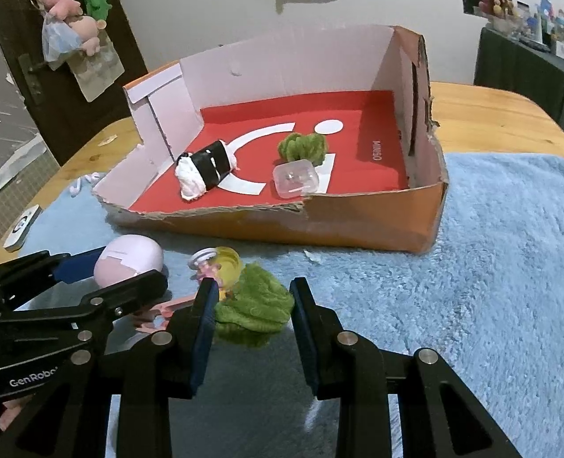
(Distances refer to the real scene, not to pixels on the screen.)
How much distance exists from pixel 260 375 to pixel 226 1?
145.1 cm

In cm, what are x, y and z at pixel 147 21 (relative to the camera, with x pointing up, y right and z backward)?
(117.5, -72.6, -106.3)

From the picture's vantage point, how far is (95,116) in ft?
3.422

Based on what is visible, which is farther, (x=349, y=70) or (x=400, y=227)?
(x=349, y=70)

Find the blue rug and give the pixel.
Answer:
(497,267)

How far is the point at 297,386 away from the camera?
12.2 cm

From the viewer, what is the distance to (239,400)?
12.1 cm

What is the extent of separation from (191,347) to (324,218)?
0.095 m

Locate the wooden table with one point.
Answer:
[488,110]

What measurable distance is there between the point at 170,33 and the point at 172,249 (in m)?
1.510

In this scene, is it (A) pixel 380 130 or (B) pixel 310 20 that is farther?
(B) pixel 310 20

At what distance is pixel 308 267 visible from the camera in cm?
17.0

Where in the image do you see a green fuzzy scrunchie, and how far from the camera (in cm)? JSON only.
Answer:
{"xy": [254, 302], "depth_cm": 10.1}

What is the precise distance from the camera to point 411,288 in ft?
0.474

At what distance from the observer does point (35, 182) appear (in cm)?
74.9

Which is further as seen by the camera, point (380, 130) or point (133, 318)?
point (380, 130)

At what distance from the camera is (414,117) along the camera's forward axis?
20.2cm

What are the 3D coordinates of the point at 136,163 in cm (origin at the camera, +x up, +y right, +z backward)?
(7.0, -15.5, -25.7)

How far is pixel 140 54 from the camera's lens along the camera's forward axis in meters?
1.232

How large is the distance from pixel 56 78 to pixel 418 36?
1.379m
